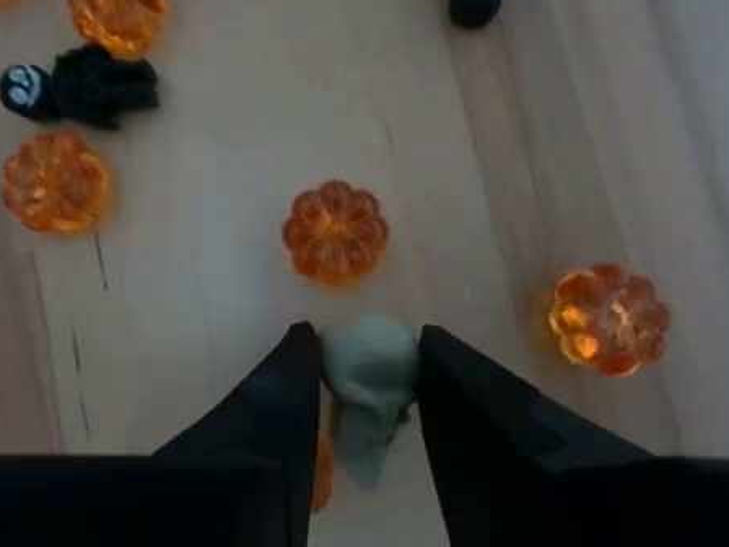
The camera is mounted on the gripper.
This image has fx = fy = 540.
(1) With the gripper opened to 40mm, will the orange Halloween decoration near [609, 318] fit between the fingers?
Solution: Yes.
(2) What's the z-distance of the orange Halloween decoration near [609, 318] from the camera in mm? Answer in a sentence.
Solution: The camera depth at the orange Halloween decoration near [609, 318] is 114mm.
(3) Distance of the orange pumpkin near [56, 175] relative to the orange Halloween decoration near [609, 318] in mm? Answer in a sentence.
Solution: In the real scene, the orange Halloween decoration near [609, 318] and the orange pumpkin near [56, 175] are separated by 129mm, point to point.
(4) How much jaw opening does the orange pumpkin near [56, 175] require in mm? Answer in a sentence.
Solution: Measured across, the orange pumpkin near [56, 175] comes to 24mm.
